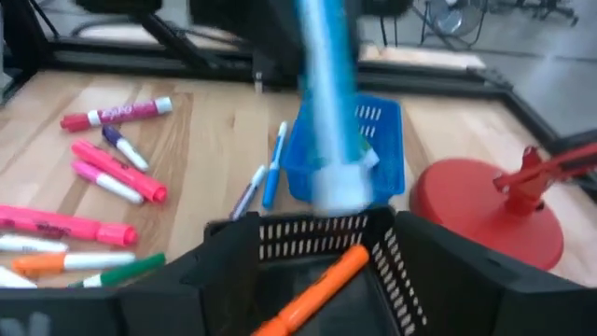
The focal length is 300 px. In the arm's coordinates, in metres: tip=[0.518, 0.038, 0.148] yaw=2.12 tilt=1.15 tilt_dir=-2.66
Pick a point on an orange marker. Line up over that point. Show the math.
Orange marker: at (317, 288)
Where the gripper would land: (329, 220)
Offset right in the picture ≈ 0.025 m (as if seen from straight overhead; perspective puts the point's pixel left of the landing spot)
Offset up in the picture ≈ 0.036 m (as if seen from straight overhead; perspective puts the point's pixel below the landing spot)
Picture right, in the arm's axes = (cos(yaw), sin(yaw)) = (cos(2.12), sin(2.12)) = (-0.522, 0.853)
Picture up, in the arm's axes = (-sin(yaw), cos(yaw)) = (-0.853, -0.522)
Move = offset right × picture right + offset up × picture up = 0.025 × (-0.522, 0.853) + 0.036 × (-0.853, -0.522) = (-0.044, 0.003) m
New position = tip + move = (0.518, 0.038) + (-0.044, 0.003) = (0.474, 0.041) m
Distance to move = √((-0.044)² + 0.003²) = 0.044 m
Lined up to begin with (within 0.02 m)? 0.044 ≥ 0.02, so no
